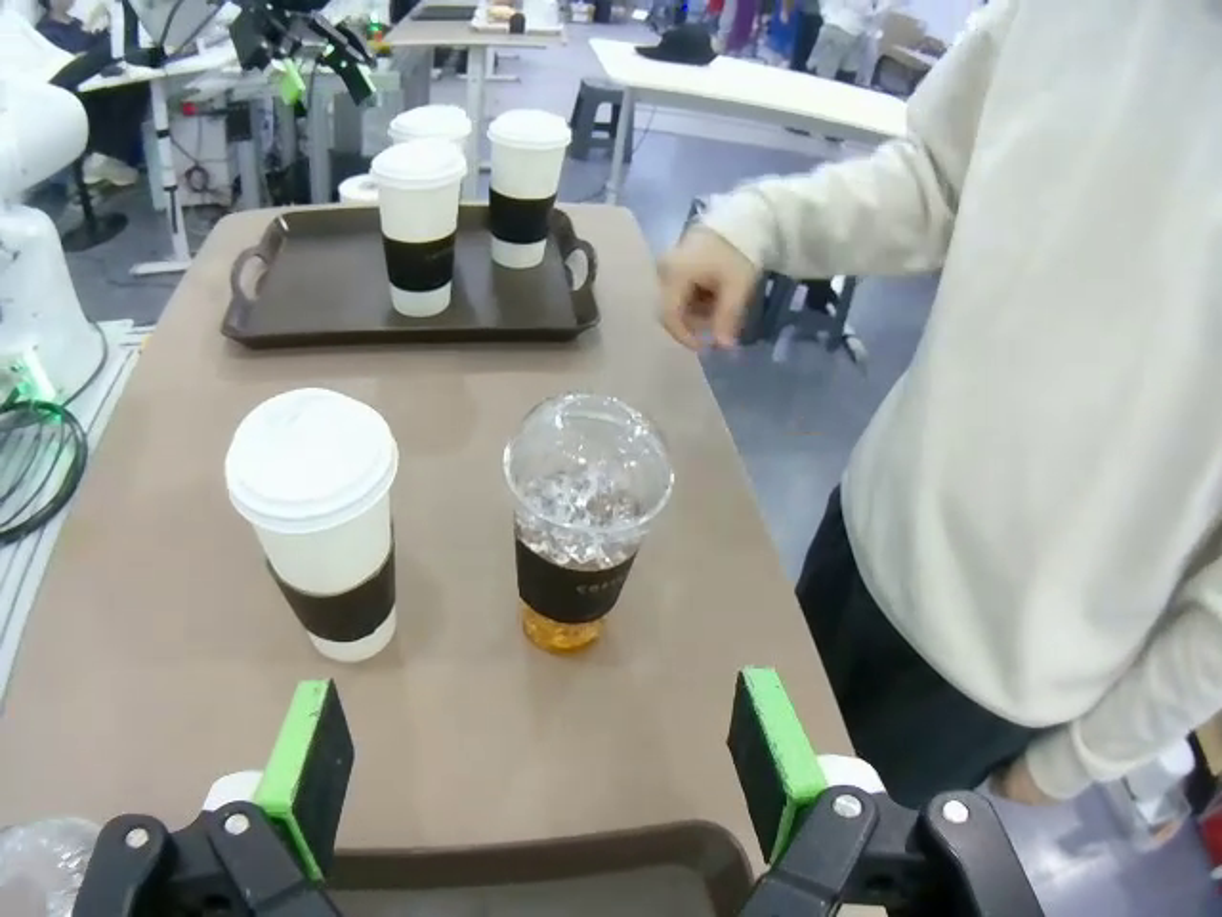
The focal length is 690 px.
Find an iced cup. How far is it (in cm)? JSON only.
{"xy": [587, 463], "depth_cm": 33.5}
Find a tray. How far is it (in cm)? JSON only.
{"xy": [319, 291], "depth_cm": 70.2}
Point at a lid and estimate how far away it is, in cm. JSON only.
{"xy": [312, 459], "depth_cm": 31.6}
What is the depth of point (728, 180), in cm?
353.4
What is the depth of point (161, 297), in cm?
212.5
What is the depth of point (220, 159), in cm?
248.0
